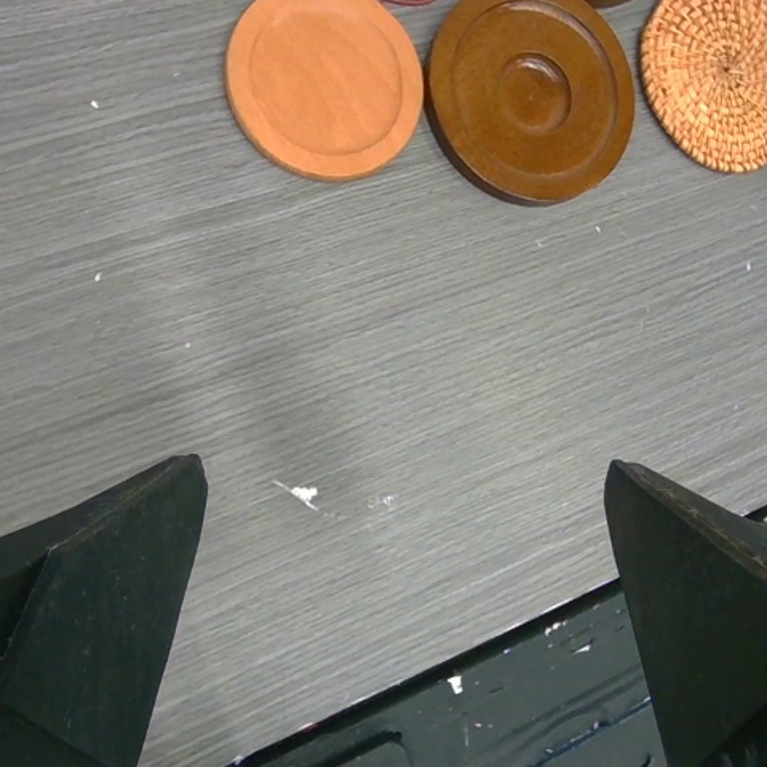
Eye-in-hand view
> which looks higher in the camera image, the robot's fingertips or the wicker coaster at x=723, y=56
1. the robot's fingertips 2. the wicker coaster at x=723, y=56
2
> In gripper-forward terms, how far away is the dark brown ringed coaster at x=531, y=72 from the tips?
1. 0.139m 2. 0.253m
2
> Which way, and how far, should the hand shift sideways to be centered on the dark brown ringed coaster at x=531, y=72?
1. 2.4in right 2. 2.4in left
1
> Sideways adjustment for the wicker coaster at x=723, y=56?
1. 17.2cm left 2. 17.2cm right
2
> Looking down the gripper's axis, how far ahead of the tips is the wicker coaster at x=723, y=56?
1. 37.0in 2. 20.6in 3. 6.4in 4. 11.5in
4
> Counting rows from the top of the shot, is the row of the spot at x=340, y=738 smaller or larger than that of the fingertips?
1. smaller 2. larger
2
